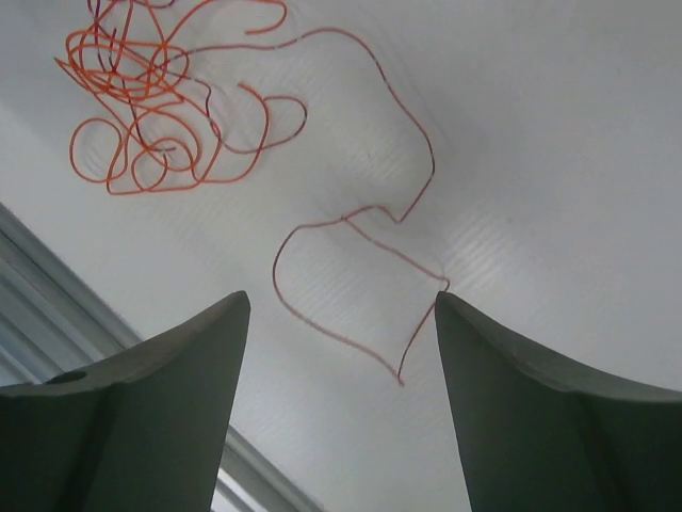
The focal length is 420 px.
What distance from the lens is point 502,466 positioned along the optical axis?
0.090 m

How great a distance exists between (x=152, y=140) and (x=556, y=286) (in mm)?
288

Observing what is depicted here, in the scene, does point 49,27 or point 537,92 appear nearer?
point 537,92

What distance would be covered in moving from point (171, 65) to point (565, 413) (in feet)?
0.986

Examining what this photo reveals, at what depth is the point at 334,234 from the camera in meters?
0.281

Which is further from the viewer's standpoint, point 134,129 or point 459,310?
point 134,129

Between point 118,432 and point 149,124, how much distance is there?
26.9 cm

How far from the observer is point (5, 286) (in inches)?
13.25

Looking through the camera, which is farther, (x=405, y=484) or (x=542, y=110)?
(x=405, y=484)

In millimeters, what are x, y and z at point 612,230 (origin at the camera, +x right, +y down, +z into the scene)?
(165, -19, 252)

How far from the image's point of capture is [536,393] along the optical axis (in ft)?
0.244

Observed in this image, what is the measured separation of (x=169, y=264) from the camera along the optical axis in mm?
307

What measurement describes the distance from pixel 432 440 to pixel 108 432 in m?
0.279

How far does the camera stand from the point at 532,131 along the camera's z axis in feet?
0.813

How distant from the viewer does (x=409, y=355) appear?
291 millimetres

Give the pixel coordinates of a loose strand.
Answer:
[384,244]

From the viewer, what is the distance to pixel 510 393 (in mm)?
86

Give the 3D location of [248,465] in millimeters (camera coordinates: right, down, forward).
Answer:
(-76, 166, 336)
